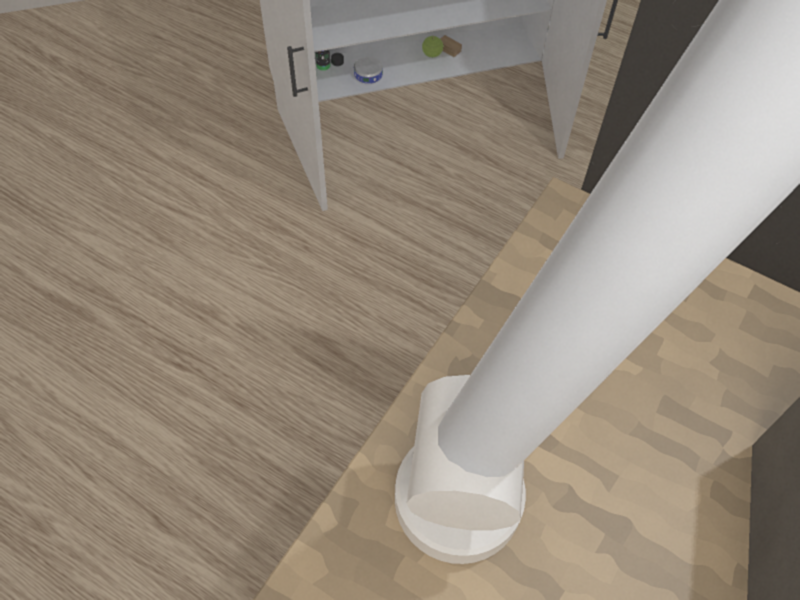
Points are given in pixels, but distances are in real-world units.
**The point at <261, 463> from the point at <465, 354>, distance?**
1.015 m.

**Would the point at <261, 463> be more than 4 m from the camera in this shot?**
No.

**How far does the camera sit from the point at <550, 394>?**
0.498 m.

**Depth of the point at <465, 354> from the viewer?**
0.865 m.

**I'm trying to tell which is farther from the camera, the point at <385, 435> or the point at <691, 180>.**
The point at <385, 435>.

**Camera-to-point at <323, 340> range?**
1.931 m.

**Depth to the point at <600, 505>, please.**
0.779 m.

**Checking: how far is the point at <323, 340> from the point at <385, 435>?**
1.130 m.

